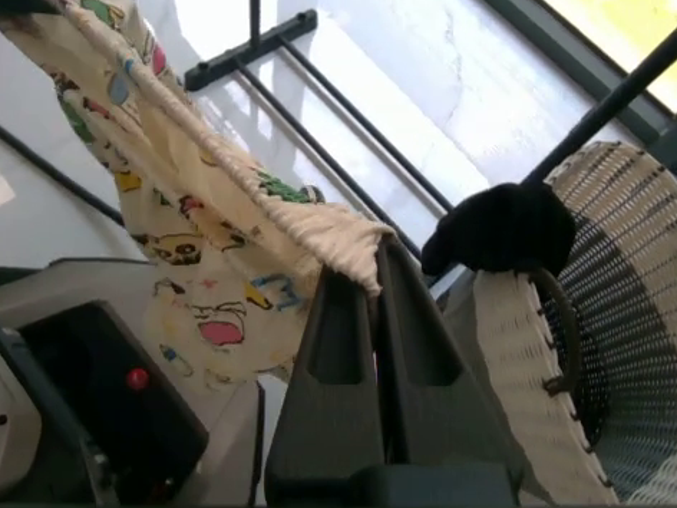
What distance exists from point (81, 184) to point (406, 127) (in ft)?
2.369

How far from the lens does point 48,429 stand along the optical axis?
1.191 ft

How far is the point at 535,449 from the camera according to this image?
1.994 feet

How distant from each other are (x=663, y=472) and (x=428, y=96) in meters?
0.884

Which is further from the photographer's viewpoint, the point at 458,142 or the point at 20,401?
the point at 458,142

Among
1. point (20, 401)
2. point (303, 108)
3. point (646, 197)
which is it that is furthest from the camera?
point (303, 108)

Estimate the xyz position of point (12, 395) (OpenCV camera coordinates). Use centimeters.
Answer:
(-25.8, 11.2, 35.4)

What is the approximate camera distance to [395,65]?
3.838 ft

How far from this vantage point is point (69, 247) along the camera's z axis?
85.3cm

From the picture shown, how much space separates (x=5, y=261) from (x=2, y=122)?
12.34 inches

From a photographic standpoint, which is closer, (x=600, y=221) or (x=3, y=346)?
(x=3, y=346)

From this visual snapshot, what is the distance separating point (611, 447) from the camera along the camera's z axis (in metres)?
0.810

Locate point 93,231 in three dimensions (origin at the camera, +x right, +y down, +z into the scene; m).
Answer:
(-0.469, -0.043, 0.870)

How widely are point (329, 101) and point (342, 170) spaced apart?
0.639 ft

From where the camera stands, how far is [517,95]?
1186mm

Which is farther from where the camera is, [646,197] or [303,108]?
[303,108]

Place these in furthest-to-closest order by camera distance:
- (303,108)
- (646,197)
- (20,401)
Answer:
(303,108), (646,197), (20,401)

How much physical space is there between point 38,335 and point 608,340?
3.139 ft

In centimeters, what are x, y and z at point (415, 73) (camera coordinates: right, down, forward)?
(19.3, -45.2, 116.7)

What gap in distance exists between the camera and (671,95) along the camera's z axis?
3.692 ft

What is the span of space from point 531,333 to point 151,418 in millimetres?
505

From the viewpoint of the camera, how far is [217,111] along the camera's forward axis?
1049 millimetres

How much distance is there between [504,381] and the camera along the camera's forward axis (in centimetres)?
64.1
